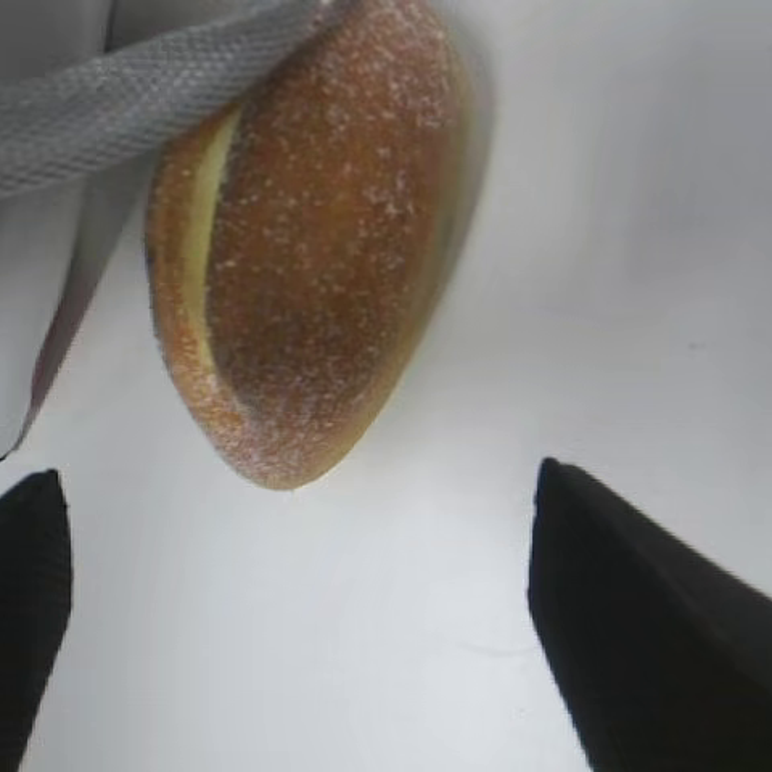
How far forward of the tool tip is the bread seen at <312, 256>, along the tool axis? 4.8 cm
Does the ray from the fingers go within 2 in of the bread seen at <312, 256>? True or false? True
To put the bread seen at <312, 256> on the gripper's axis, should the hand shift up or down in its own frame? Up
